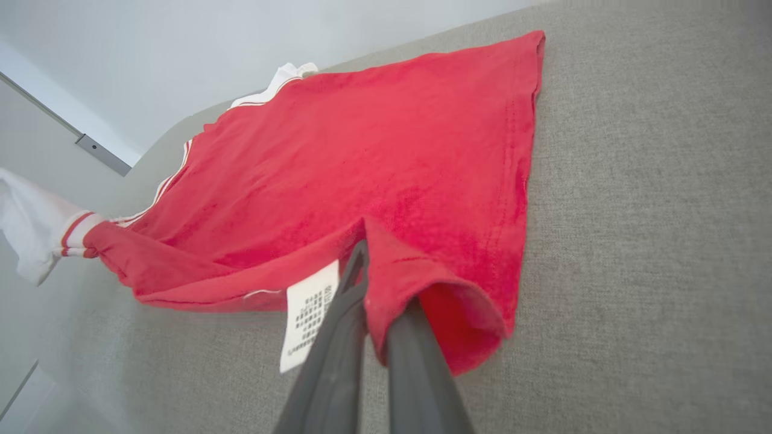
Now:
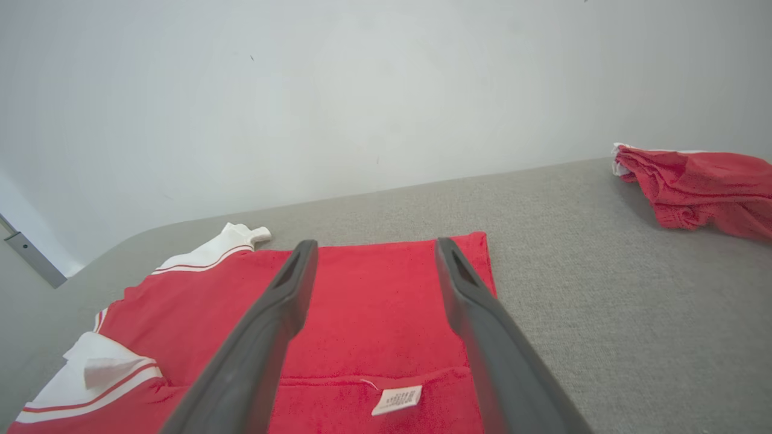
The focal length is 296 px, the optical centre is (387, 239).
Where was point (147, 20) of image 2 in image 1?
out of view
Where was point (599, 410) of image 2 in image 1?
[712, 312]
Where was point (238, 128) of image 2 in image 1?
out of view
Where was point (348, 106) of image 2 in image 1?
out of view
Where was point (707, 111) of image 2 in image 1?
out of view
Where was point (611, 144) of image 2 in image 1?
out of view
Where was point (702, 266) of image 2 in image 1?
out of view
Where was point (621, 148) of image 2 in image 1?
out of view
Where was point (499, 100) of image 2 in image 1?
out of view
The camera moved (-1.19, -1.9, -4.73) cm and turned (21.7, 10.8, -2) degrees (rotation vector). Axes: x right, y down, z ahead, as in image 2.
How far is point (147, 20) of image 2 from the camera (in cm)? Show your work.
In image 1: out of view, so can't triangulate
Depth: about 53.6 cm
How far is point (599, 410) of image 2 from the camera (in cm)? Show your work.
In image 1: (712, 312)
Lens distortion: too large to triangulate
Depth: about 16.4 cm
